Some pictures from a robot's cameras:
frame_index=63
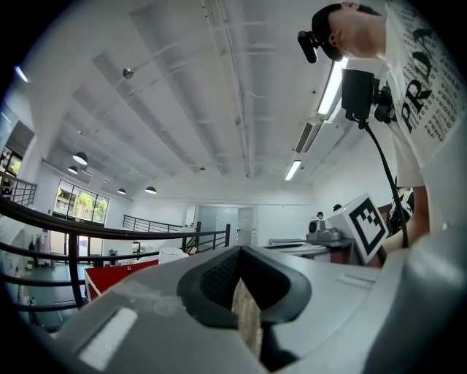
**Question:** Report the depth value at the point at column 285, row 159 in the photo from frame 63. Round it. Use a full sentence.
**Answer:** The distance between the lens and the point at column 285, row 159 in the photo from frame 63 is 3.4 meters.

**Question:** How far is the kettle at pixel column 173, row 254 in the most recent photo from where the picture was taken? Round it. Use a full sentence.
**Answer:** The camera sees the kettle at pixel column 173, row 254 in the most recent photo at a depth of 0.5 meters.

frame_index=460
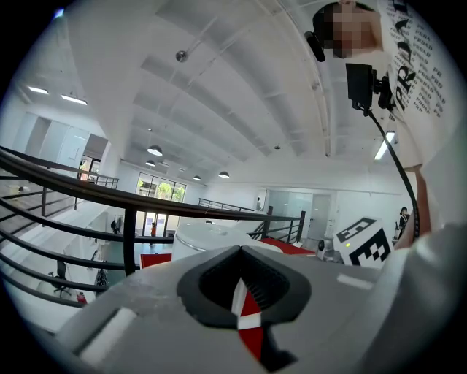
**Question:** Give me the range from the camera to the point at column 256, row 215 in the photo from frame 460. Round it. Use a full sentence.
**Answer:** The picture puts the point at column 256, row 215 in the photo from frame 460 at a depth of 1.2 meters.

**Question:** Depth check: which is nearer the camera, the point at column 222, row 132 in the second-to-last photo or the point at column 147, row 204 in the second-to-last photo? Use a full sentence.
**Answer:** Weighing the point at column 222, row 132 in the second-to-last photo against the point at column 147, row 204 in the second-to-last photo for camera distance, the nearer is the point at column 222, row 132 in the second-to-last photo.

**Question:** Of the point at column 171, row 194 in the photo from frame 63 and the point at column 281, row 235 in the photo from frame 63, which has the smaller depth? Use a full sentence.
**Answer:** Of the point at column 171, row 194 in the photo from frame 63 and the point at column 281, row 235 in the photo from frame 63, the shallower in depth is the point at column 281, row 235 in the photo from frame 63.

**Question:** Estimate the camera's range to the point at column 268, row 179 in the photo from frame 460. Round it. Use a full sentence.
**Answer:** The estimated depth of the point at column 268, row 179 in the photo from frame 460 from the camera is 4.6 meters.

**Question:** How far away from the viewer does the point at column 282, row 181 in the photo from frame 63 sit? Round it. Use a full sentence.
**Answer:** The point at column 282, row 181 in the photo from frame 63 lies at roughly 4.4 meters from the camera.

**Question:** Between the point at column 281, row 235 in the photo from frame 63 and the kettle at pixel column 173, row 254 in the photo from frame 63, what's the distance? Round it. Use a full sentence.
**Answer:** The segment joining the point at column 281, row 235 in the photo from frame 63 and the kettle at pixel column 173, row 254 in the photo from frame 63 has a length of 4.3 meters.

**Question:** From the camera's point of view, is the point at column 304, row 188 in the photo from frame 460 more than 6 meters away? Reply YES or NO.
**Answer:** NO

